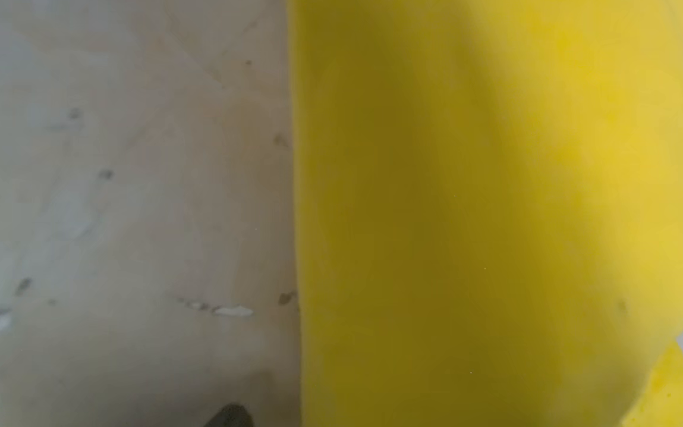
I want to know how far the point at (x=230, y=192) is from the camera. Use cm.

10.3 centimeters from the camera.

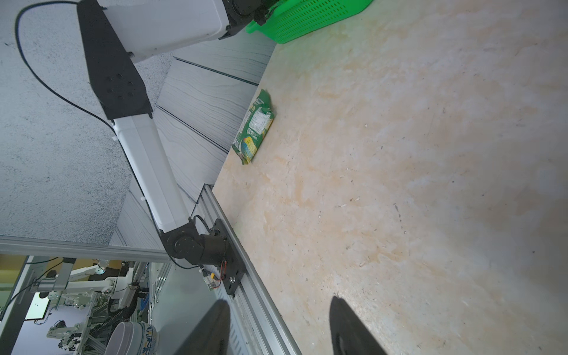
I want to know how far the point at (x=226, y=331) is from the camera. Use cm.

8.8 centimeters from the camera.

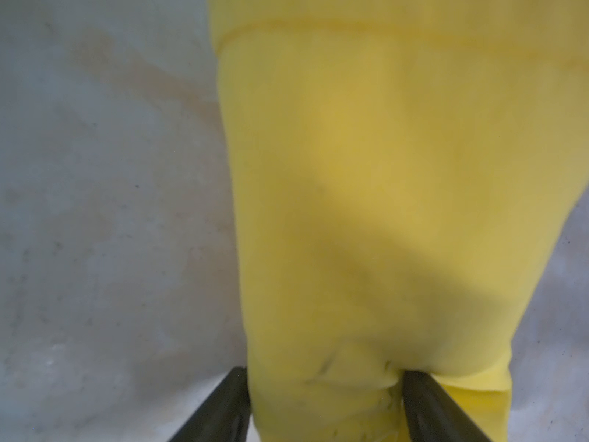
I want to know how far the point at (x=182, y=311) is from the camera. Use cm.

9.3 centimeters from the camera.

